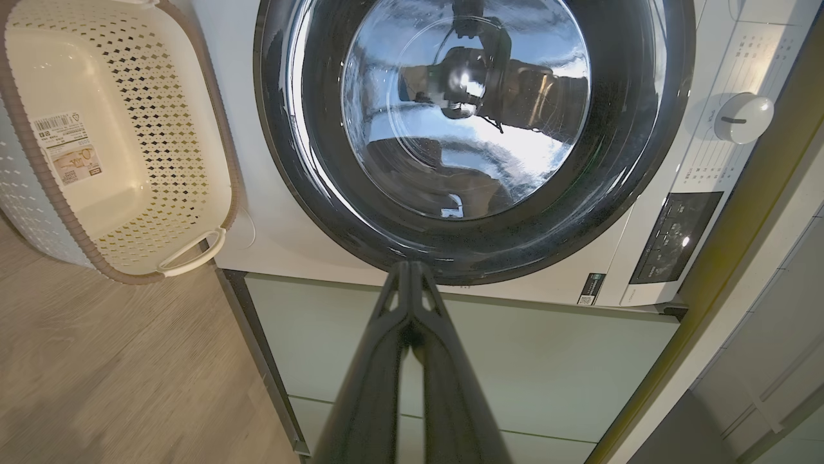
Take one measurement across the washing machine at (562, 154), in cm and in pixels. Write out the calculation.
Real span ≈ 68.0 cm
Opposite edges: (238, 154), (750, 154)
Apparent span = 750 − 238 = 512 px
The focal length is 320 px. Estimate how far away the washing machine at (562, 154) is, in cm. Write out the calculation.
Depth = focal length × real span ÷ apparent span = 320 × 68.0 ÷ 512 = 42.5 cm
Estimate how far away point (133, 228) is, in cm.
42.5
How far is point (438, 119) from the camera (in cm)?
40.7
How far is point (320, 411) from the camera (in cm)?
82.6
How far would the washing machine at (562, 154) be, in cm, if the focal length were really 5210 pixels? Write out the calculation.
Depth = focal length × real span ÷ apparent span = 5210 × 68.0 ÷ 512 = 692.0 cm
